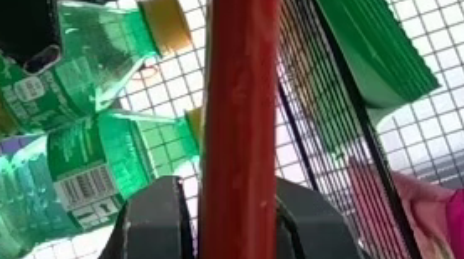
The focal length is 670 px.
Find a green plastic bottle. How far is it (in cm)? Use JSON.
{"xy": [64, 186], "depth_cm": 35.3}
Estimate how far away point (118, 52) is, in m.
0.334
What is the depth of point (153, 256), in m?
0.074
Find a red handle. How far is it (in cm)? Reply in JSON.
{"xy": [237, 256], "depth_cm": 6.2}
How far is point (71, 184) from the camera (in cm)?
35.2
